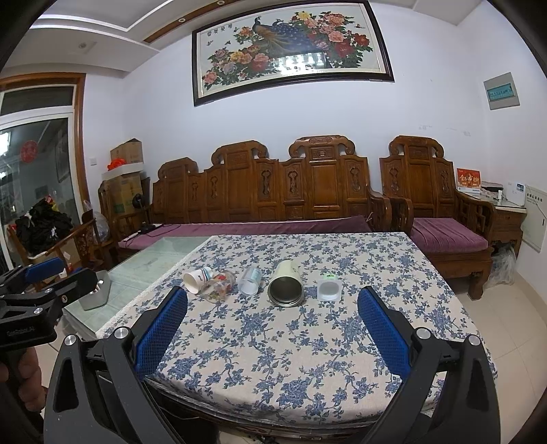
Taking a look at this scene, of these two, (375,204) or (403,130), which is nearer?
(375,204)

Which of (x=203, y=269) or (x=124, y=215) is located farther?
(x=124, y=215)

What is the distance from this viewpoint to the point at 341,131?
4.787ft

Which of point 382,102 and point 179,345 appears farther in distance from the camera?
point 382,102

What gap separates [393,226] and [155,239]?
67.28 inches

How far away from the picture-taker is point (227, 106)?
1618 mm

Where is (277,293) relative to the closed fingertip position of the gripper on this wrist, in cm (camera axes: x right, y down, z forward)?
(1.2, 12.7, 40.1)

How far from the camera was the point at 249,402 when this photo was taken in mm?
268

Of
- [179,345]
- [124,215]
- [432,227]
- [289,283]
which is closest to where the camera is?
[179,345]

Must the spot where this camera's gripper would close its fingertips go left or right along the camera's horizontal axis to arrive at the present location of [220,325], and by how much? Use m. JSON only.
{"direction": "left", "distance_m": 0.127}

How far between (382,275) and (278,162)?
1.28 metres

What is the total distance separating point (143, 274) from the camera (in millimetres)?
748

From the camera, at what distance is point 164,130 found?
6.056 ft

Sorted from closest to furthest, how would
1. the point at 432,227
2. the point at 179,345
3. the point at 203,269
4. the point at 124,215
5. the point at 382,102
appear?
1. the point at 179,345
2. the point at 203,269
3. the point at 432,227
4. the point at 382,102
5. the point at 124,215

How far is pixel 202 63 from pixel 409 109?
1.92 metres

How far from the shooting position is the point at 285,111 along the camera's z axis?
1521 millimetres

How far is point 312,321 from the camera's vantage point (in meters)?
0.45

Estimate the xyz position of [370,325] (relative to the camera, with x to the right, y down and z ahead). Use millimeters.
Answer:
(52, 50, 94)

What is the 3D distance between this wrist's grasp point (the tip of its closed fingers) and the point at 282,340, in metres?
0.34

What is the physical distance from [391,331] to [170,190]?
87.46 inches

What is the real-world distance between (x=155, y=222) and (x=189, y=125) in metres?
1.09

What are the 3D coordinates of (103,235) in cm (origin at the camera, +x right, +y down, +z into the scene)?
(-160.4, 5.2, 153.1)

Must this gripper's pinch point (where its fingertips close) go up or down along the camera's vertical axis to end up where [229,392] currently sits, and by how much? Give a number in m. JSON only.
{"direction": "down", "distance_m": 0.250}

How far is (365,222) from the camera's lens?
4.455 feet

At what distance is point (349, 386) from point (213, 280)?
431 mm

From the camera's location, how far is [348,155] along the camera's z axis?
4.840 feet

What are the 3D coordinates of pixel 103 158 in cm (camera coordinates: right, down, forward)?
(-199.7, -84.6, 177.8)
